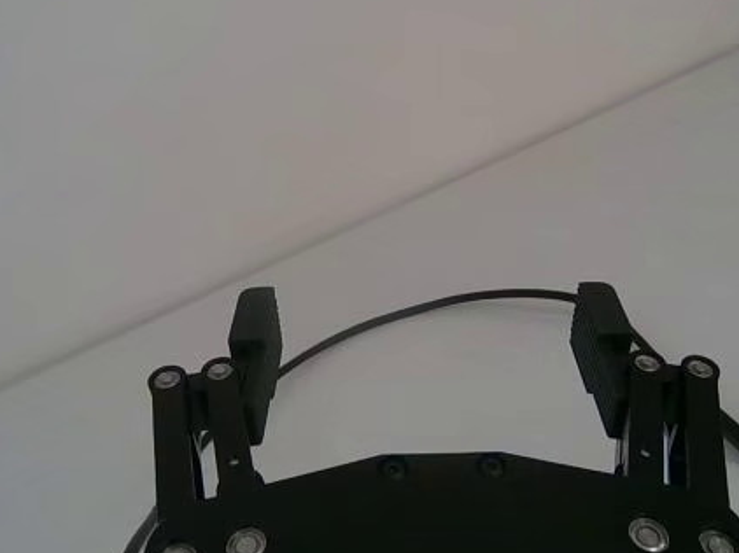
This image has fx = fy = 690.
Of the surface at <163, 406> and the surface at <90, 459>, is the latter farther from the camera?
Yes
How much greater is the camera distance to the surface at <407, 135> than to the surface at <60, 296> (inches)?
Approximately 2.8 in
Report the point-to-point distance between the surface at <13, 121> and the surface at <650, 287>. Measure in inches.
Approximately 14.3 in
